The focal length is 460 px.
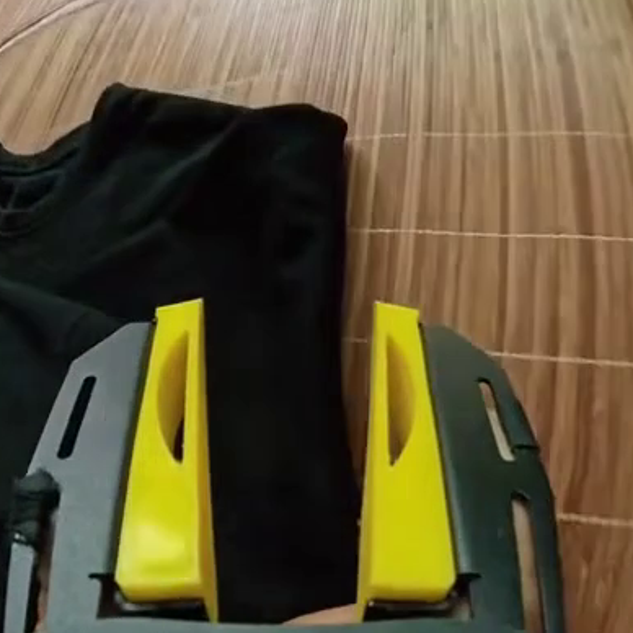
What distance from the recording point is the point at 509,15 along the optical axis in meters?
0.244

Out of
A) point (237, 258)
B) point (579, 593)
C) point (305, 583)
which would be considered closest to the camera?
point (579, 593)

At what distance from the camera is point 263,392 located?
0.713 feet

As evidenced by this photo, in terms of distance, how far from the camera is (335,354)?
0.702ft

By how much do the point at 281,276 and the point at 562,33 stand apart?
22.7 cm

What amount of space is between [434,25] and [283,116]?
0.125 meters

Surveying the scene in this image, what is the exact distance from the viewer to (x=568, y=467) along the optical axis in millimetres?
171

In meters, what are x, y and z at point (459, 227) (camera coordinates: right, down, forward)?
(0.072, -0.044, 0.221)

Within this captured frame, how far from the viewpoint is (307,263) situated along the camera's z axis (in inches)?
9.01

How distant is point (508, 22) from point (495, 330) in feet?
0.658

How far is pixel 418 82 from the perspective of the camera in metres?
0.254

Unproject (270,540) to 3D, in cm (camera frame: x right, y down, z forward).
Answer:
(-2.0, 10.3, 19.4)

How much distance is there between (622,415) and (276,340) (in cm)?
16.3

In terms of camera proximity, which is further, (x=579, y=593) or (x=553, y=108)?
(x=553, y=108)

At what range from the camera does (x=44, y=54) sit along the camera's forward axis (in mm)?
481

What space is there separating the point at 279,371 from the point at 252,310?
0.122ft

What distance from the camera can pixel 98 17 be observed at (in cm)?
44.9

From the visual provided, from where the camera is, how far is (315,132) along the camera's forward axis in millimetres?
244

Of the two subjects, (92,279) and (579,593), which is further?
(92,279)

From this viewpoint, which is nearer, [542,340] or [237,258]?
[542,340]

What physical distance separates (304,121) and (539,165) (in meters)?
0.129

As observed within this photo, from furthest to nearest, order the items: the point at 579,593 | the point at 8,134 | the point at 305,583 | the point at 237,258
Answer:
the point at 8,134 > the point at 237,258 > the point at 305,583 > the point at 579,593

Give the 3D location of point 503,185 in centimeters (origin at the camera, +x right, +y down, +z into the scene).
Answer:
(9.6, -6.7, 21.8)
